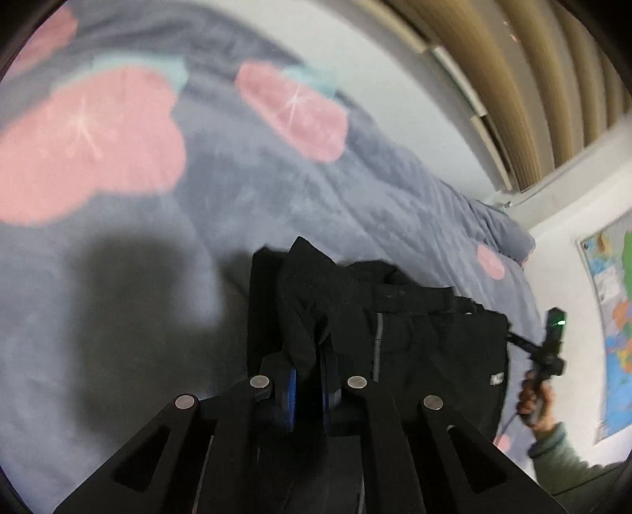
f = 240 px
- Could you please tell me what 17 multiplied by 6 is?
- 17 multiplied by 6 is 102.
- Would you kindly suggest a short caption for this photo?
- Gripper handling black clothing on a bed
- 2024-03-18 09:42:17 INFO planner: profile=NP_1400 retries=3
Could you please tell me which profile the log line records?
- The log line records the profile NP_1400.
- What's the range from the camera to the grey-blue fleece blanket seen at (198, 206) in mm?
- 199 millimetres
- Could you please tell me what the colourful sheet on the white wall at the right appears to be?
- It appears to be a map.
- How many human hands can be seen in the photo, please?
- One hand
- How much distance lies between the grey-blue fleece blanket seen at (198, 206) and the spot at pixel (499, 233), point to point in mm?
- 851 millimetres
